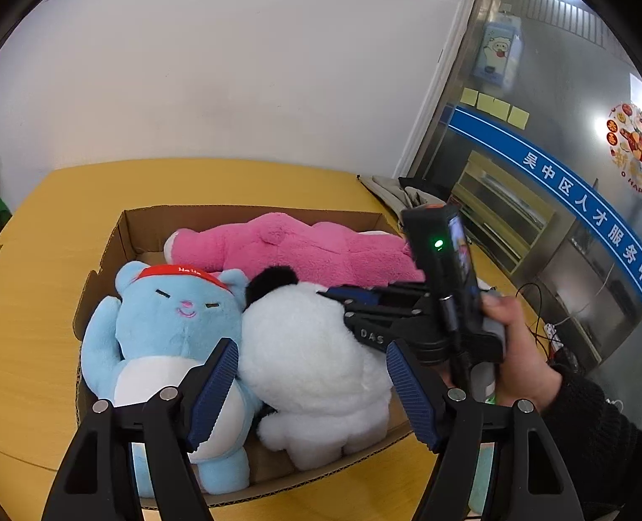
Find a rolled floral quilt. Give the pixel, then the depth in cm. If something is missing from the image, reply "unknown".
unknown
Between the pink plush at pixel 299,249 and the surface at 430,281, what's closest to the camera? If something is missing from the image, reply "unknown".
The surface at 430,281 is closer to the camera.
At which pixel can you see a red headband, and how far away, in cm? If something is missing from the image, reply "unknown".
178,271, 17.8 centimeters
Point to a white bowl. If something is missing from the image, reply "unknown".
unknown
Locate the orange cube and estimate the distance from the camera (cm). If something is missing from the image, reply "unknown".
unknown
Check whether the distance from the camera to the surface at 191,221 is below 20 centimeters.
no
